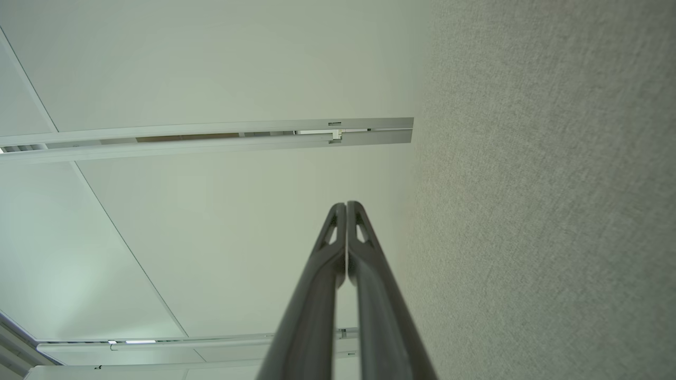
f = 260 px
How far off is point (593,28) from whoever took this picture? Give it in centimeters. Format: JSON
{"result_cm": 12.1}
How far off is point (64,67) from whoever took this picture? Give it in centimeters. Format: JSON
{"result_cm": 60.7}
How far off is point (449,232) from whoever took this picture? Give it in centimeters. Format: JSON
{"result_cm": 27.8}
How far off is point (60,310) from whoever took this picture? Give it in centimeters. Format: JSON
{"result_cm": 107.5}
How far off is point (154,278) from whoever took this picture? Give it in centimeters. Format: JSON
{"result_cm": 100.2}
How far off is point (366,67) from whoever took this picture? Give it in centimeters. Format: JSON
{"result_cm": 65.3}
